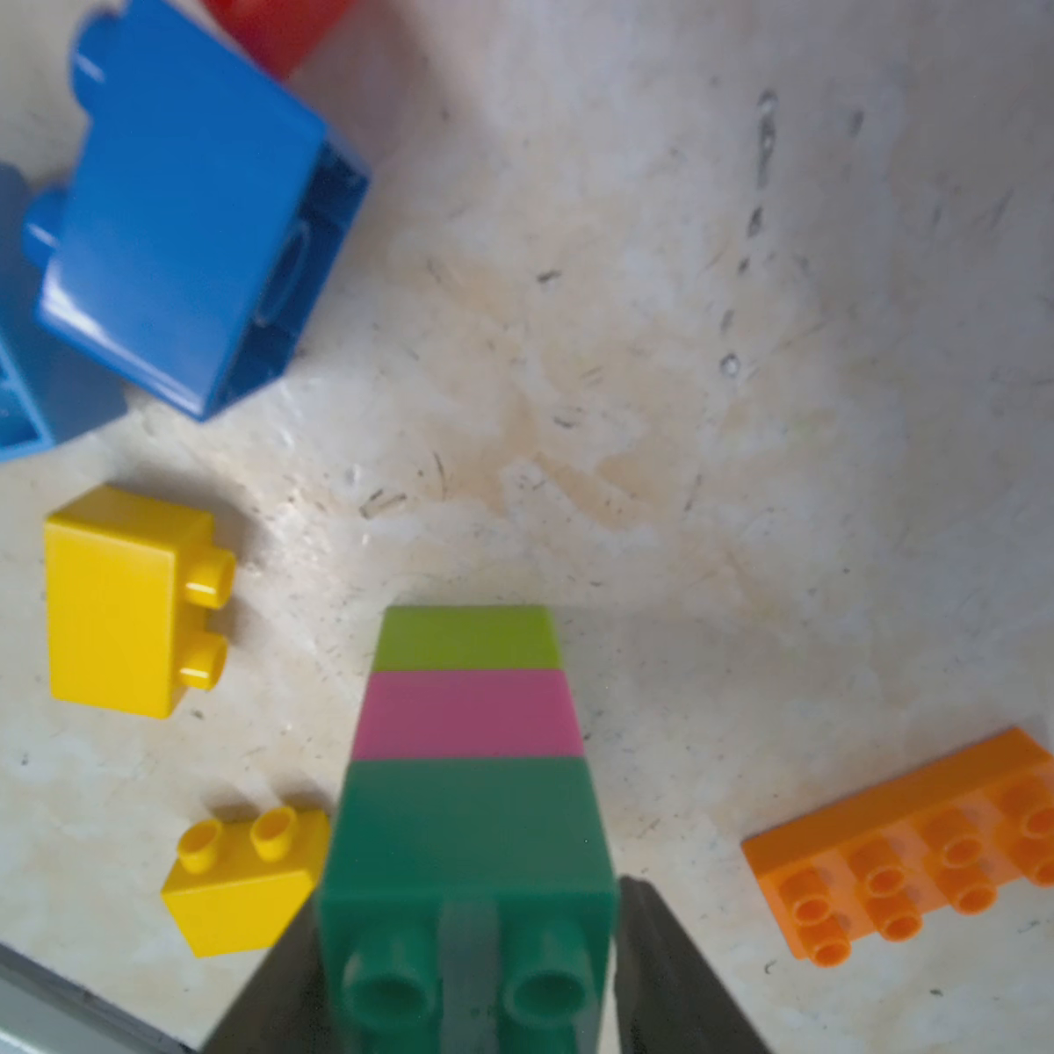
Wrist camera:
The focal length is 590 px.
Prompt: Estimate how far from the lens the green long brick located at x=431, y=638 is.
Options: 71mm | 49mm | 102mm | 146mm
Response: 102mm

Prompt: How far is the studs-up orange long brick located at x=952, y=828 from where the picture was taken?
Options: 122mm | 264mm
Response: 122mm

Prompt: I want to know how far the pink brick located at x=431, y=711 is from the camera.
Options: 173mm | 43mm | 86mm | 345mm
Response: 86mm

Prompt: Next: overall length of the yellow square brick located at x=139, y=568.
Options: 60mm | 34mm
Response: 34mm

